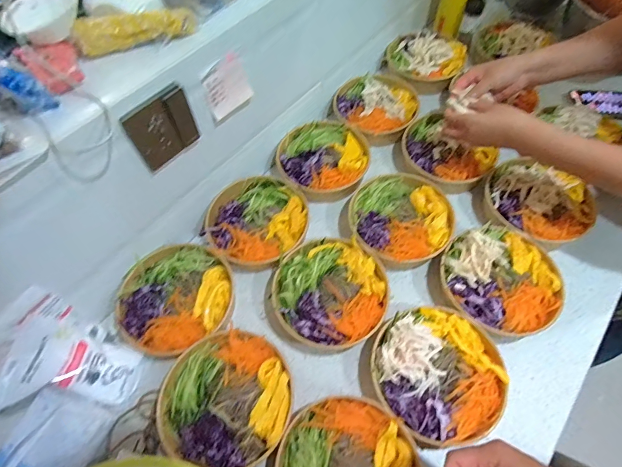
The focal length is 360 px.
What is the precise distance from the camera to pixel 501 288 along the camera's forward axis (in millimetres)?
550

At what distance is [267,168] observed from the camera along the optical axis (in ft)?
2.356

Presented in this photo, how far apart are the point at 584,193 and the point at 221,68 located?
62.3 centimetres

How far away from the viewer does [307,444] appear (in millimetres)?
448

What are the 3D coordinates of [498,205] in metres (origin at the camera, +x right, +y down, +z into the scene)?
(0.327, -0.049, 0.628)

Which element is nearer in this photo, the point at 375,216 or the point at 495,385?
the point at 495,385

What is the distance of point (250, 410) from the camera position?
1.524ft

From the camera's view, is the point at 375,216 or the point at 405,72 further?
the point at 405,72

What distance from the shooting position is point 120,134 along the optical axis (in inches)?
16.55

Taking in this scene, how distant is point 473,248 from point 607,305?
0.807 feet

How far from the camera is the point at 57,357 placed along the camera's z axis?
0.459 m

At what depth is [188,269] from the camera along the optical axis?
559 mm

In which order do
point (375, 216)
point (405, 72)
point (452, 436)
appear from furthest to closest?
point (405, 72) → point (375, 216) → point (452, 436)

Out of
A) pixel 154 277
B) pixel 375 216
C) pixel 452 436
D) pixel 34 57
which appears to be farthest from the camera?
pixel 375 216

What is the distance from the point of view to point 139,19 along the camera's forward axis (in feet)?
1.381

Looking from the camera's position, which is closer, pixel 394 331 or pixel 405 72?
pixel 394 331

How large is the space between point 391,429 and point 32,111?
0.554 metres

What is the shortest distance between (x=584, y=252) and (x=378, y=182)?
367 mm

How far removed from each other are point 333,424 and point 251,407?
107 mm

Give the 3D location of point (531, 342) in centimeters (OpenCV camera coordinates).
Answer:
(33.1, 16.3, 54.1)

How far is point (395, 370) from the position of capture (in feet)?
1.573

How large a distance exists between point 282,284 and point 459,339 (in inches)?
10.51

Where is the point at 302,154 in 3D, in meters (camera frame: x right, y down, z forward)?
(-0.017, -0.151, 0.687)
